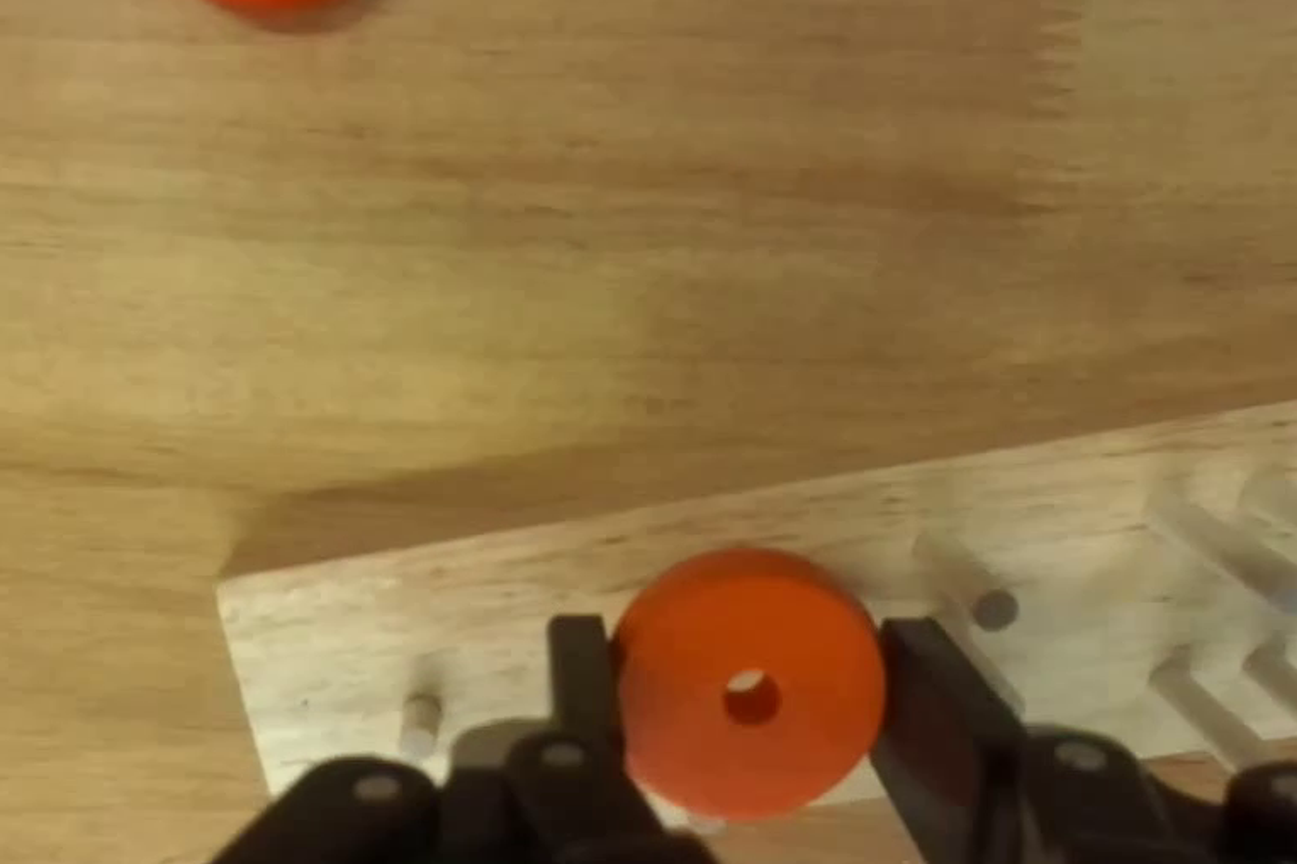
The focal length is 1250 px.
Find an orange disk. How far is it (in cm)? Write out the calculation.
Position in the image: (724, 632)
Opposite edges: (743, 546), (762, 819)
Size in the image = sqrt((762 - 743)**2 + (819 - 546)**2) = 274 px
Real size ~ 3.5 cm
Distance from the camera = focal length * real size / size in the image = 1250 * 3.5 / 274 = 16.0 cm
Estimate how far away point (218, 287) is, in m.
0.183
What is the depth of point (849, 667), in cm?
15.7
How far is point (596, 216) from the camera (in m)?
0.179
